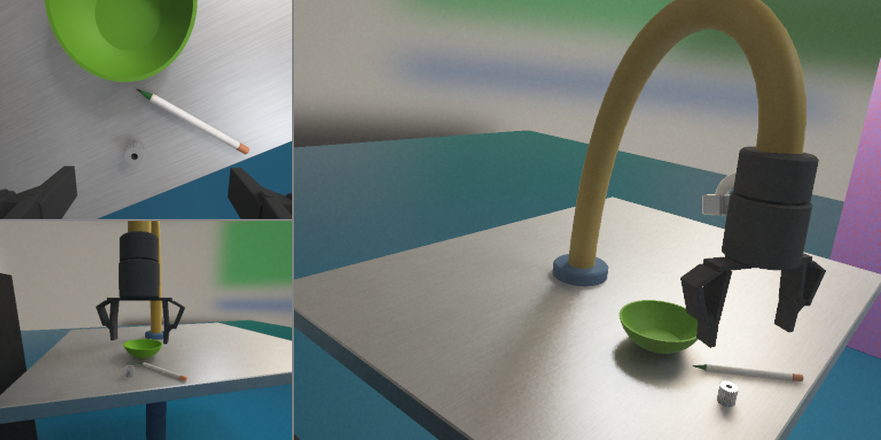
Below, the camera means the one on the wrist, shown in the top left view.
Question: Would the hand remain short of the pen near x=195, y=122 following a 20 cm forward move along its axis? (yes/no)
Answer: No.

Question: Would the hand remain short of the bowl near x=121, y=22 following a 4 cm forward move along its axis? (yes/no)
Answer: Yes.

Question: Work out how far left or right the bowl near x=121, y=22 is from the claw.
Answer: Left: 28 mm.

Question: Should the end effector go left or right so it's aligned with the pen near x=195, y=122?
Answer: Right.

